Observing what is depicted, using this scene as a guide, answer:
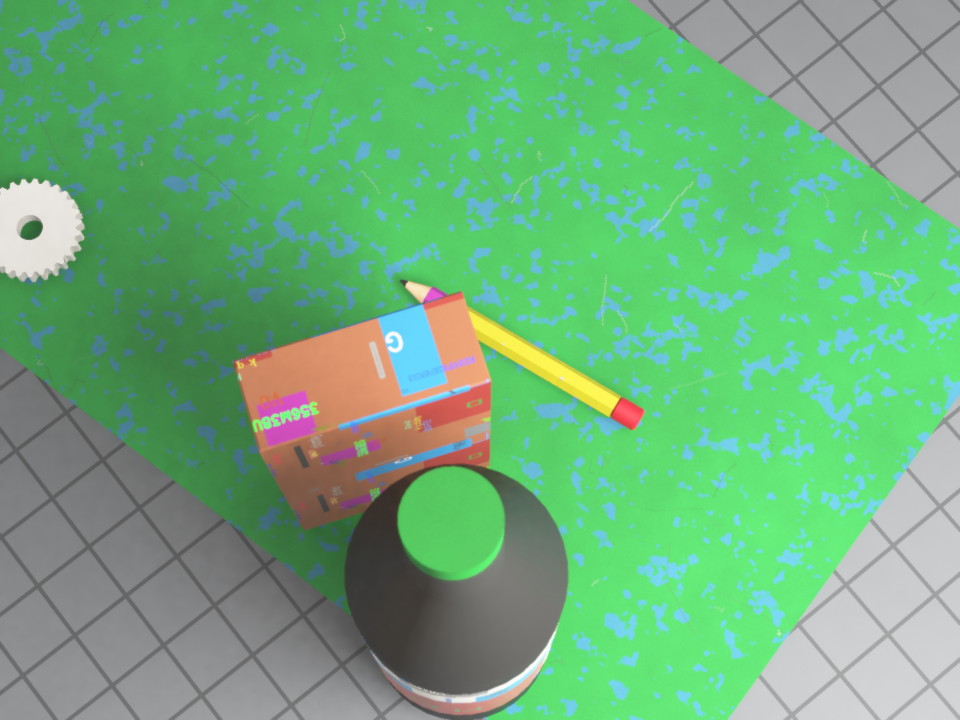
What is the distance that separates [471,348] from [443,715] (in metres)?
0.195

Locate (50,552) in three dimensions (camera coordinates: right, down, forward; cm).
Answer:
(-18.7, 8.4, 84.6)

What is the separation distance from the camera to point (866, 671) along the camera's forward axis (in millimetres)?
833

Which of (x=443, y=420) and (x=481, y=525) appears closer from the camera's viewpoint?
(x=481, y=525)

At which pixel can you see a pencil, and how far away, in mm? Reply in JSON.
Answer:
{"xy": [542, 363], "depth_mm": 854}

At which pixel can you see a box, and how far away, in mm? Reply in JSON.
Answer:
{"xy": [369, 406], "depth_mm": 679}

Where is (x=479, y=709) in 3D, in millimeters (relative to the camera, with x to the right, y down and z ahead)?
(0, 139, 768)

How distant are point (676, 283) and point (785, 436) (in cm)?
8.4

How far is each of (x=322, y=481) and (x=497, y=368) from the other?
135 millimetres

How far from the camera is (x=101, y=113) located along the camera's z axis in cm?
89.3

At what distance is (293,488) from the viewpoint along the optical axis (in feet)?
2.469

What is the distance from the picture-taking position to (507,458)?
85.4 cm

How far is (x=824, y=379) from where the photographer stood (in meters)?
0.863

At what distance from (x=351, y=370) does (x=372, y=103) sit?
0.805ft

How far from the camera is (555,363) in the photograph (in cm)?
85.4

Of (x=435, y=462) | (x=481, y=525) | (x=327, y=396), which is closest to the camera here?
(x=481, y=525)

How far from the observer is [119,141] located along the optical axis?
35.05 inches

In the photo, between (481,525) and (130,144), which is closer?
(481,525)

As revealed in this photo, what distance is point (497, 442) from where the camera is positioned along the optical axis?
33.70 inches
